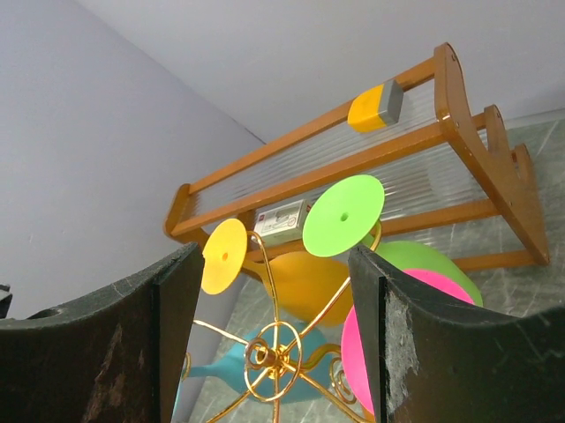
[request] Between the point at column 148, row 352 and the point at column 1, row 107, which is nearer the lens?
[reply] The point at column 148, row 352.
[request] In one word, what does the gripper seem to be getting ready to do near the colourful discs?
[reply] Grasping
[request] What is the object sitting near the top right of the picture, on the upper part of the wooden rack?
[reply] A yellow and grey block
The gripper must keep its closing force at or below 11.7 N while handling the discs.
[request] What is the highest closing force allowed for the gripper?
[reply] 11.7 N
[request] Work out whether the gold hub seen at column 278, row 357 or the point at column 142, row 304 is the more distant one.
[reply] The gold hub seen at column 278, row 357.
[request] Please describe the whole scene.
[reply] Two dark gripper fingers reach in from the bottom towards a gold wire frame with colourful round discs on it. Behind it is a wooden rack with a small two-tone block on it, along with a pale box and some orange and blue objects nearby. The wall behind is plain grey, and the view is tilted.
